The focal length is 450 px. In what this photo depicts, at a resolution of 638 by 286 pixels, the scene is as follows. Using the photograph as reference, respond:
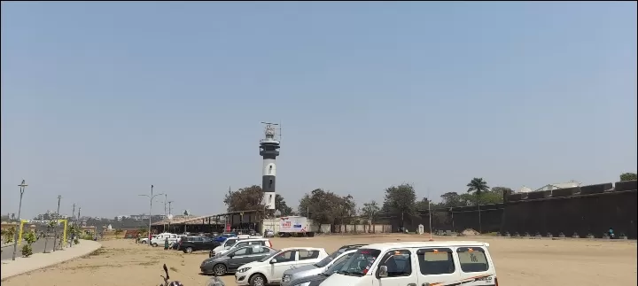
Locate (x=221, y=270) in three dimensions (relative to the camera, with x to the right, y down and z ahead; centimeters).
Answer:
(-461, 606, 2128)

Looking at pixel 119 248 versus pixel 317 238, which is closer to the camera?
pixel 119 248

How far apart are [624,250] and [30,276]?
2446 centimetres

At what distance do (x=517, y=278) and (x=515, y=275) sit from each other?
853 millimetres

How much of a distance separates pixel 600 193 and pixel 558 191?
1351 cm

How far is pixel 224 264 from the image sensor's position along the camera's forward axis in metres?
21.4

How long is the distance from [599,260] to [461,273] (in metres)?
17.4

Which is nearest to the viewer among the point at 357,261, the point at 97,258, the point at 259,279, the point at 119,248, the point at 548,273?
the point at 357,261

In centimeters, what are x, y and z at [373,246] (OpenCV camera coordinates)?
(118, 224, 966)

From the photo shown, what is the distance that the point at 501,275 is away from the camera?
19125 millimetres

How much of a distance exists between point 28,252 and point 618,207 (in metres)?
39.7

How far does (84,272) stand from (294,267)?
13.7 meters

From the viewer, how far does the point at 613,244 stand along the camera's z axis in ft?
30.9

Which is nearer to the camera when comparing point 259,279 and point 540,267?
point 259,279

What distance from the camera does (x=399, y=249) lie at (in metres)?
9.13

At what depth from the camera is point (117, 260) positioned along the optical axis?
31703 mm

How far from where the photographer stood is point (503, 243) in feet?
145

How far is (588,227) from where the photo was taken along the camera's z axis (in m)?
13.4

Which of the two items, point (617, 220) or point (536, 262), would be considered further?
point (536, 262)

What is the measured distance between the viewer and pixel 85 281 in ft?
64.6

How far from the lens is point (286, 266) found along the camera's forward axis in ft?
55.4

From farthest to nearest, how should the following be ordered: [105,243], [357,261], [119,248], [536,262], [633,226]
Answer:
1. [105,243]
2. [119,248]
3. [536,262]
4. [357,261]
5. [633,226]

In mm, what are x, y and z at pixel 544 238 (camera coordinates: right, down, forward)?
(14329, 6081, 28469)
